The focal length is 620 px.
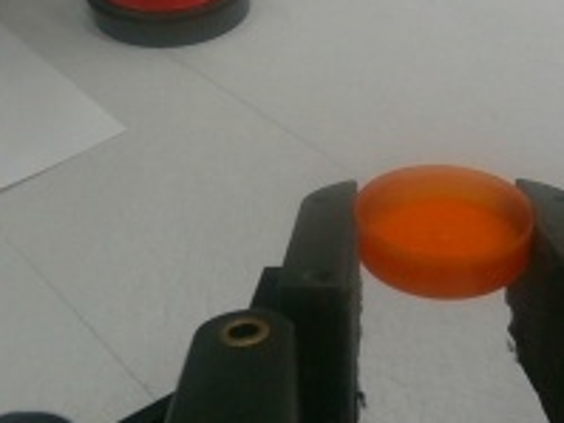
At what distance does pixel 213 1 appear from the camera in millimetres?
263

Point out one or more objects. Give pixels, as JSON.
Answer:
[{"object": "orange round lid", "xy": [440, 231]}]

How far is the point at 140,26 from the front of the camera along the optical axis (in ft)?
0.843

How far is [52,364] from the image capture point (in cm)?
16.5

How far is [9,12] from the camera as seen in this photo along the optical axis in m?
0.286

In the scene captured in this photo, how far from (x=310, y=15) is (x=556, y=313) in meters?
0.228

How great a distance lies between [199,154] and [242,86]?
0.041 meters

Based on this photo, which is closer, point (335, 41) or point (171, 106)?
point (171, 106)

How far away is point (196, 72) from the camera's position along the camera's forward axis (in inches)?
9.84

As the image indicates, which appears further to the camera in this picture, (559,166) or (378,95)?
(378,95)

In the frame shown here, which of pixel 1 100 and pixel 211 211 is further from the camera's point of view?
pixel 1 100

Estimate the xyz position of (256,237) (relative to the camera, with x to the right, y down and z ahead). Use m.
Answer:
(-0.007, 0.008, 0.189)

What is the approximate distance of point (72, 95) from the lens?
0.242 meters

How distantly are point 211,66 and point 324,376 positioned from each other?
0.654 feet

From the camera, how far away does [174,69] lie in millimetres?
252

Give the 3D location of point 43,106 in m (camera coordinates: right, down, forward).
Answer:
(-0.085, -0.038, 0.239)

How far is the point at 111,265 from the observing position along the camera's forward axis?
0.186 m

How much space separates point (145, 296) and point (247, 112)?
0.275 ft
